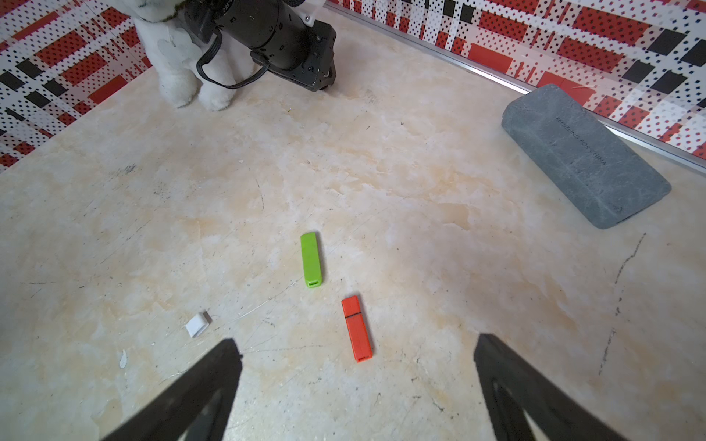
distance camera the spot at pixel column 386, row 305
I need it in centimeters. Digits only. 25.5
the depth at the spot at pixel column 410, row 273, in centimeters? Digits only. 26.4
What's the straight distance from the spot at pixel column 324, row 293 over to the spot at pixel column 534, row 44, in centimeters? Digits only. 42.0
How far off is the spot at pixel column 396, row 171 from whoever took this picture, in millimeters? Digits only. 316
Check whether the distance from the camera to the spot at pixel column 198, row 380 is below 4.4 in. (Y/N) Y
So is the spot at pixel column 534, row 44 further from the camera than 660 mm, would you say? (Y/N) N
